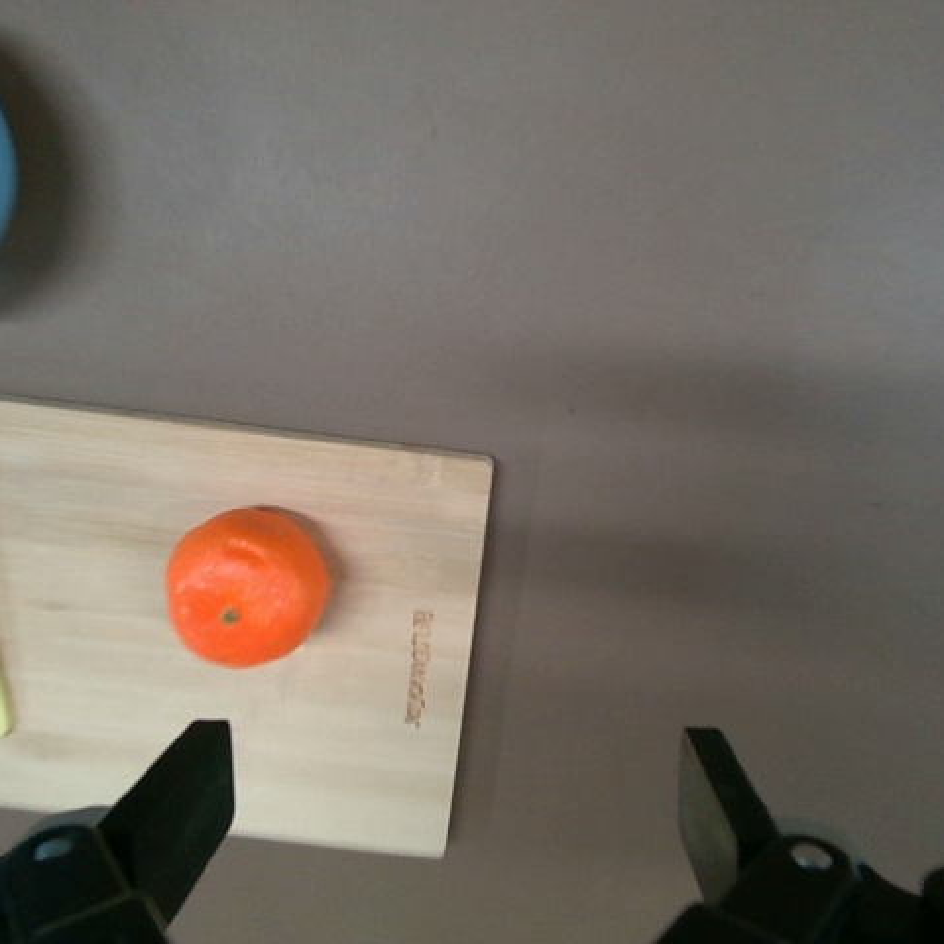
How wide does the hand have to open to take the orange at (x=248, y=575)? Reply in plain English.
The width of the orange at (x=248, y=575) is 72 mm.
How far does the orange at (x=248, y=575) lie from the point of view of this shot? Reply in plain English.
From where the picture was taken, the orange at (x=248, y=575) is about 343 mm away.
